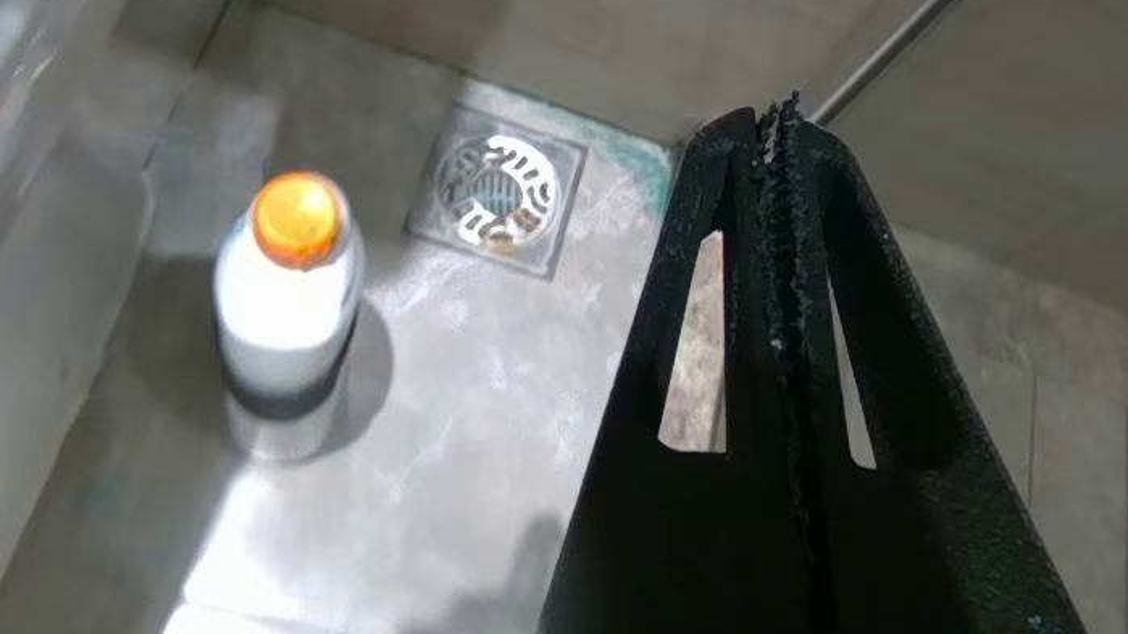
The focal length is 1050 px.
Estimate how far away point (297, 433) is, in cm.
52.4
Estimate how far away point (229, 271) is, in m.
0.403
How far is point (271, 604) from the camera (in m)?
0.573
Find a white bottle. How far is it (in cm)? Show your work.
Pixel: (289, 265)
Endpoints: (215, 307), (354, 323)
Size in pixels = √((354 − 215)² + (323 − 307)²) = 140 px
Real size ≈ 5.3 cm
Depth = focal length × real size / size in pixels = 1050 × 5.3 / 140 = 39.8 cm
